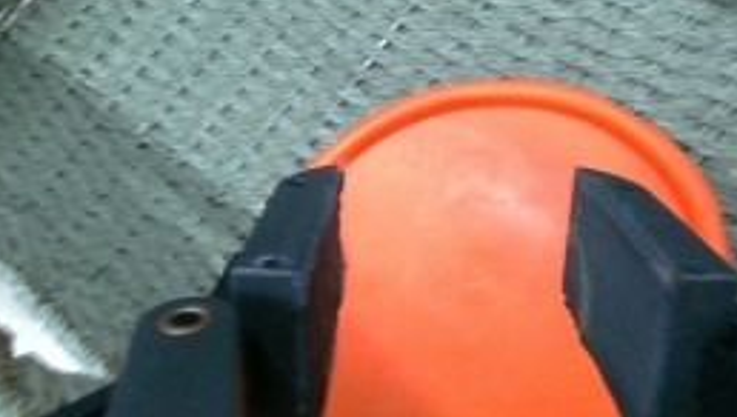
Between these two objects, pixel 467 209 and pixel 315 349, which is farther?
pixel 467 209

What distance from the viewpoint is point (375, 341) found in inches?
8.28

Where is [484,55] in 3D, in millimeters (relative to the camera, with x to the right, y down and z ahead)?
(47, -63, 249)

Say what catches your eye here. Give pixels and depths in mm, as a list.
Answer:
- plate [504, 132]: 219 mm
- basket [75, 95]: 305 mm

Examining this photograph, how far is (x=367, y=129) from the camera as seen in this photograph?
0.742ft

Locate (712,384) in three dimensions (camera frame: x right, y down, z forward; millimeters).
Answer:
(40, 20, 71)

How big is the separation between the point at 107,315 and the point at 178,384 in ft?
0.603

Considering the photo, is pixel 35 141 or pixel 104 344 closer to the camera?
pixel 104 344

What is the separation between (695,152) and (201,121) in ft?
0.664

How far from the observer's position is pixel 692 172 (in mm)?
196

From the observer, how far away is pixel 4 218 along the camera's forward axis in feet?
0.806

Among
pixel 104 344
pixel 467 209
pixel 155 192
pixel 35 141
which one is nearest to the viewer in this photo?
pixel 104 344

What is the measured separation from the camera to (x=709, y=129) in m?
0.214

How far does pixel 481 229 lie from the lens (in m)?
0.212

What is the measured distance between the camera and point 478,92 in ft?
0.723

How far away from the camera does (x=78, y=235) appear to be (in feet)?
0.919

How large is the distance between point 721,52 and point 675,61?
0.016 metres

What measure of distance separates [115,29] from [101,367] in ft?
0.652
